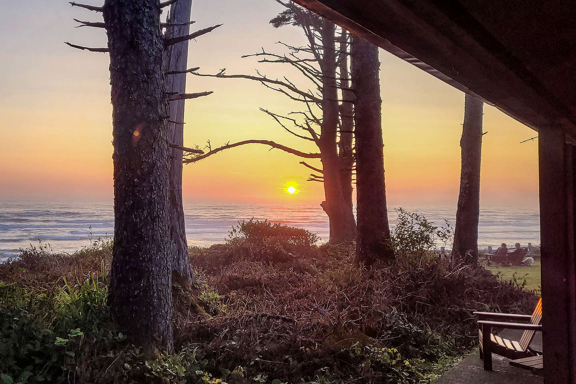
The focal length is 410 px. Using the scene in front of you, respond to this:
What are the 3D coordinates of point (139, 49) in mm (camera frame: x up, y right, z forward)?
(1801, -1871, 5121)

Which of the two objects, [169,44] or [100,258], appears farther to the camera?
[100,258]

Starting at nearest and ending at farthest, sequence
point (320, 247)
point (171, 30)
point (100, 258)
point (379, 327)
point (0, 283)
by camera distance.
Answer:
point (0, 283) → point (379, 327) → point (171, 30) → point (100, 258) → point (320, 247)

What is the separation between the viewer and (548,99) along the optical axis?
2439mm

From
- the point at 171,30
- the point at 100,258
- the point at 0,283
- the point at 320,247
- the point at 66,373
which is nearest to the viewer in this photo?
the point at 66,373

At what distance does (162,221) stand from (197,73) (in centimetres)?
546

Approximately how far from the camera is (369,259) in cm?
930

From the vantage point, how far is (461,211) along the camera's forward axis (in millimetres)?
12289

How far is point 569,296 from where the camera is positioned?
10.1 feet

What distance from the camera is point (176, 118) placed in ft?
26.7

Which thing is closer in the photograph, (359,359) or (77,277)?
(359,359)

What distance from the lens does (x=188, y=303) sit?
6.98 m

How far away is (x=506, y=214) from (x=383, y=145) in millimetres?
59642

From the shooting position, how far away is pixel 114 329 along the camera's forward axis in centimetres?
491

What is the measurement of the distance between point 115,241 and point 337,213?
10.9 metres

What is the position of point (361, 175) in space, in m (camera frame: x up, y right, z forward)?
(0.39, 1.74, 9.58)

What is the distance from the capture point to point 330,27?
1623 cm

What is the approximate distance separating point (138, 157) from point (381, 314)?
4644mm

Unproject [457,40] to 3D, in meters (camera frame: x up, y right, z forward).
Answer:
(0.56, 0.63, 1.50)

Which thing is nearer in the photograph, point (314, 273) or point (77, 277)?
point (77, 277)

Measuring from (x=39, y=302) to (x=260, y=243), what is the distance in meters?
8.47

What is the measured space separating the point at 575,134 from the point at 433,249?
7.21m

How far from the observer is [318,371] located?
17.0 ft
